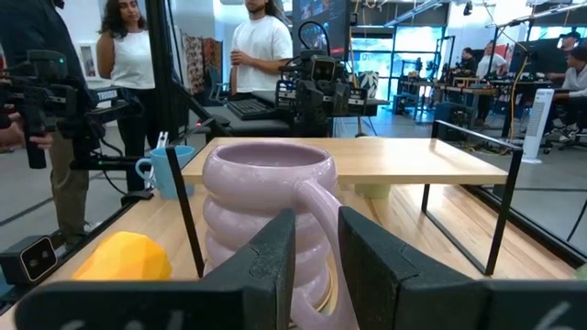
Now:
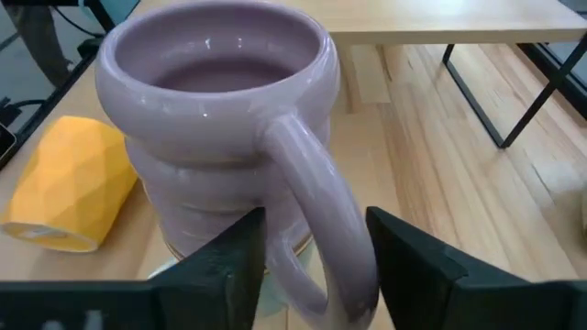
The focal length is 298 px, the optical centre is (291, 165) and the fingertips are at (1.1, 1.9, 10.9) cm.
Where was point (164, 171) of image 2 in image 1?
[231, 221]
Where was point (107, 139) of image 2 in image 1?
[149, 250]
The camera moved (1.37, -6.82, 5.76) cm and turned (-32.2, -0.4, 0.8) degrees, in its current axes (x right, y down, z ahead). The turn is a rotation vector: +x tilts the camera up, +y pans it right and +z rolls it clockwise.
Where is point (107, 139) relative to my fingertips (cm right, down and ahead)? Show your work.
In image 1: (149, 250)
Lens distortion: small
Corrected for the turn = (149, 250) rotated by (32.2, 0.4, -0.8) degrees = (152, 80)
Disparity in y = 80 - 139 = -59 px
Pixels from centre = 80 - 165 = -85 px
Depth = (focal length * move down - pixels from centre * move ahead) / disparity = (298 * (-6.82) - (-85) * 5.76) / (-59) = (-2032.36 - (-489.6)) / (-59) = -1542.76 / (-59) = 26.1 cm
Right of the camera = (x - centre x) * depth / focal length = (107 - 291) * 26.1 / 298 = -16.1 cm
Down from the camera = (y - centre y) * depth / focal length = (139 - 165) * 26.1 / 298 = -2.3 cm
From the fingertips = (right, down, depth) - fingertips = (-16.1, -2.3, 26.1) - (1.1, 1.9, 10.9) = (-17.2, -4.2, 15.2) cm
Would the fingertips close on that exact spot? no
